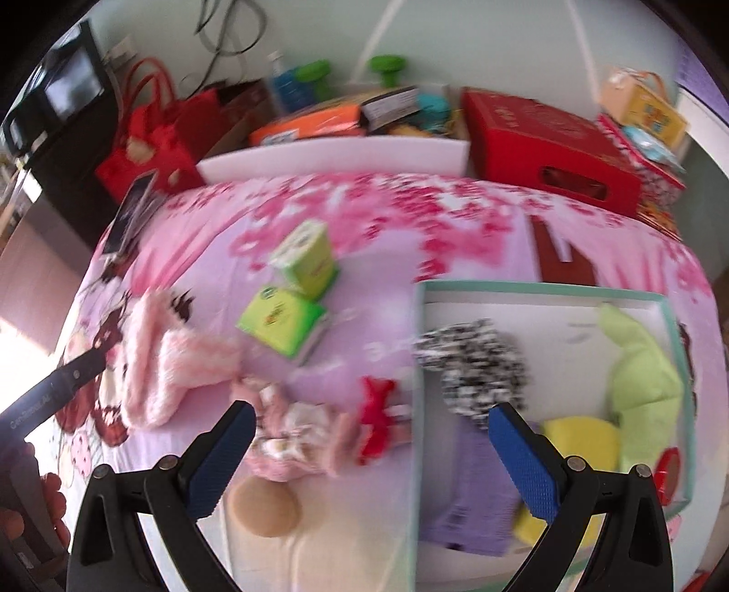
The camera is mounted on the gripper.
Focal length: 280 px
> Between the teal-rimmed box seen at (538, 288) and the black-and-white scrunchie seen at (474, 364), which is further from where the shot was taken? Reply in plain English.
The more distant is the teal-rimmed box.
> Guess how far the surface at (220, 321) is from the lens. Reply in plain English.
Somewhere near 23.9 cm.
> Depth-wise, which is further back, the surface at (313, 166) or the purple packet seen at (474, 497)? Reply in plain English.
The surface at (313, 166), it's more distant.
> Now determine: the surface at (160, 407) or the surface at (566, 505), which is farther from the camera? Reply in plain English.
The more distant is the surface at (160, 407).
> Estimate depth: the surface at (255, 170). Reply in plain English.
About 35.3 cm from the camera.
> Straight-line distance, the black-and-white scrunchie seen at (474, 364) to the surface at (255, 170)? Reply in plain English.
I'd say 39.7 cm.
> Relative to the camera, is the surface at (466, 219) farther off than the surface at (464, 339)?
Yes
